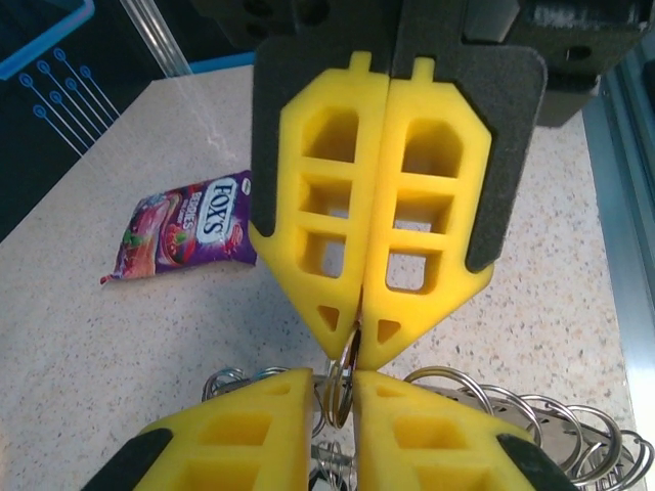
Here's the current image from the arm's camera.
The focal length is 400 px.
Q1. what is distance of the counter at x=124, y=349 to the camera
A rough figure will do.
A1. 36 centimetres

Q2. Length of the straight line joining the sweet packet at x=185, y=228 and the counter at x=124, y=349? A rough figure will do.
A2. 12 centimetres

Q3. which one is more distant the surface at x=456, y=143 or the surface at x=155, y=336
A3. the surface at x=155, y=336

